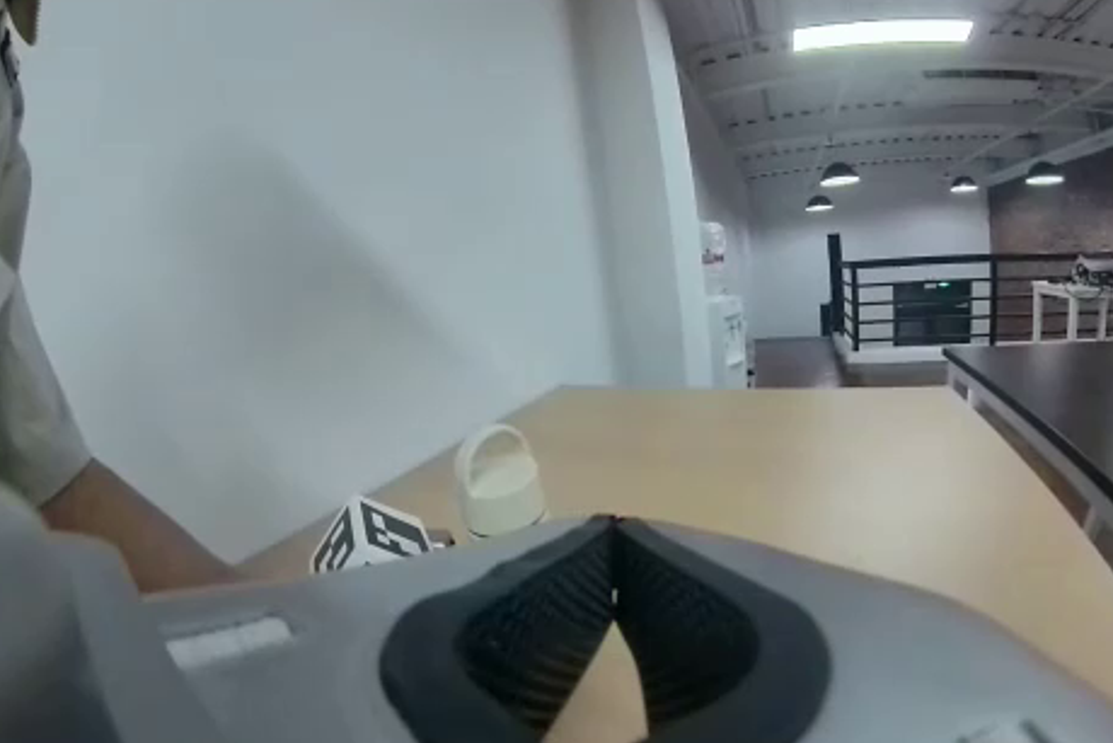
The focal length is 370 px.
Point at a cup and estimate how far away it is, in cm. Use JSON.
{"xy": [497, 482], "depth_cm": 23.8}
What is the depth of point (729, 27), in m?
2.203
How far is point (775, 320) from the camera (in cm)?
513.9
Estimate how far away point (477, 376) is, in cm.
81.1
